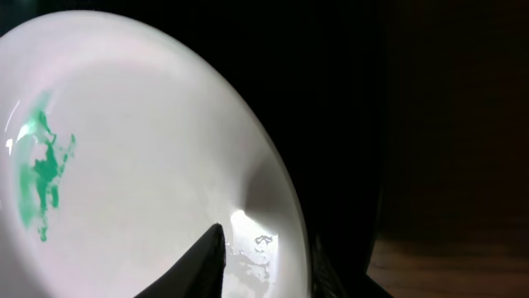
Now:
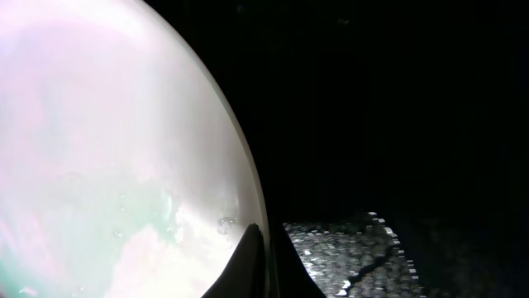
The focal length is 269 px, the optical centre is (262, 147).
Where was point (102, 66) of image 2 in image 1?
out of view
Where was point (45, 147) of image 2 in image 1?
out of view
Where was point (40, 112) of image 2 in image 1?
out of view
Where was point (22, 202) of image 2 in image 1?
out of view
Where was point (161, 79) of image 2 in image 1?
out of view
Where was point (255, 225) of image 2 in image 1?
on the gripper
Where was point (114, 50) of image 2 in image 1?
out of view
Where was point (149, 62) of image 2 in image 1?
out of view
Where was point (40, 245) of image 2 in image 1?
out of view
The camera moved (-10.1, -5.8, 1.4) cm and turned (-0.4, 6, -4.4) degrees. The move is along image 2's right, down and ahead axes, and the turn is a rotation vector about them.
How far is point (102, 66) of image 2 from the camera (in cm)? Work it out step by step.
Match in image 1: out of view, so can't triangulate
Depth by eye ≈ 10.7 cm
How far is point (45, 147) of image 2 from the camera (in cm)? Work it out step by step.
Match in image 1: out of view, so can't triangulate
Depth by eye ≈ 12.0 cm
